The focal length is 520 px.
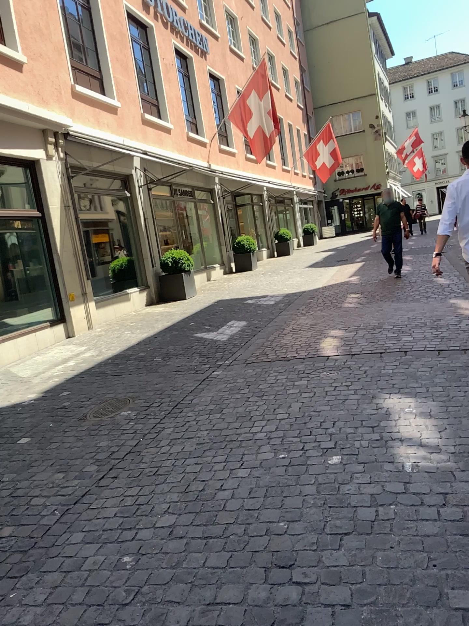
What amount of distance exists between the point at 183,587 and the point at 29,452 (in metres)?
2.12

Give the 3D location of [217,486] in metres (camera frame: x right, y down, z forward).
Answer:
(-0.09, 0.92, 2.75)

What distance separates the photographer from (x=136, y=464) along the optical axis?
3.22 metres

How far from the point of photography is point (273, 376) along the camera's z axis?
182 inches

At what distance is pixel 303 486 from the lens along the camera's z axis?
2.59 metres

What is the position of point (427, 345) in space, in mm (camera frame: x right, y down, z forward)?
(1804, 316, 4910)

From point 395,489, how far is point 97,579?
54.0 inches

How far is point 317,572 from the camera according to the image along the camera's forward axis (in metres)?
1.94

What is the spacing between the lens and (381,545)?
2047 millimetres

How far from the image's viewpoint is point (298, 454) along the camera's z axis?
296 centimetres

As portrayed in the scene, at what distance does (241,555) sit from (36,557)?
3.24ft

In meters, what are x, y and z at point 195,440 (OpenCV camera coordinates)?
(-0.26, 0.85, 3.45)

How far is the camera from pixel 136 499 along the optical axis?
2.77 m

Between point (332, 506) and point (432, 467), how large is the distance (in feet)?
1.99

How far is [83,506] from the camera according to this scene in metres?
2.80

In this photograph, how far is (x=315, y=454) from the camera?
2.92 m
